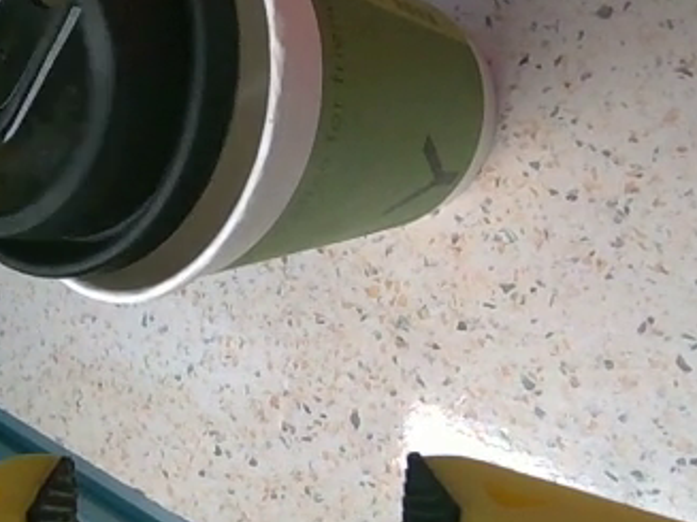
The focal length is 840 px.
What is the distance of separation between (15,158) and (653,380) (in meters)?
0.157

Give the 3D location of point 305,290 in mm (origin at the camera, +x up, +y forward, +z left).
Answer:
(-9, 274, 14)

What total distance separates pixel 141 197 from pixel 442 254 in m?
0.124

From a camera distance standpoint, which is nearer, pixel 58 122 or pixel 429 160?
pixel 58 122

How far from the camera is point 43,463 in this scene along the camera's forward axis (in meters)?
0.085

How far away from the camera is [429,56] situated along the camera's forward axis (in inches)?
7.59

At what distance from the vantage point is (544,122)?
22.4 centimetres

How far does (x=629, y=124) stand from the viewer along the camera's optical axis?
21.2cm

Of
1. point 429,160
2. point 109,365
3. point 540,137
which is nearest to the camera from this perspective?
point 429,160

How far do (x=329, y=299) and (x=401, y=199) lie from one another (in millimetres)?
73

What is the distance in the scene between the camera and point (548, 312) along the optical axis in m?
0.228

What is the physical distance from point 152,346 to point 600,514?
259 mm

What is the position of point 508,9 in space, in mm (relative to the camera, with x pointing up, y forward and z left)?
(68, 227, -43)

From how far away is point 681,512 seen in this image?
0.701 feet

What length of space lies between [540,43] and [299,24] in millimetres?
103

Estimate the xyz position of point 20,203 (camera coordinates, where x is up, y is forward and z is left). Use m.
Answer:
(0.009, 0.133, 0.055)

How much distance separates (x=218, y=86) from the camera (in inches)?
5.06

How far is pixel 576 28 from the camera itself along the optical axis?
0.713 feet

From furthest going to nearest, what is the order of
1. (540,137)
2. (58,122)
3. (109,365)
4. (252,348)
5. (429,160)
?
(109,365)
(252,348)
(540,137)
(429,160)
(58,122)

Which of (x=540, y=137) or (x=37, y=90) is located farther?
(x=540, y=137)

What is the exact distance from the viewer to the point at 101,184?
128mm

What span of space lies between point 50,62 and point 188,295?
0.180 m

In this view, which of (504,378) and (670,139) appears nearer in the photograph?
(670,139)
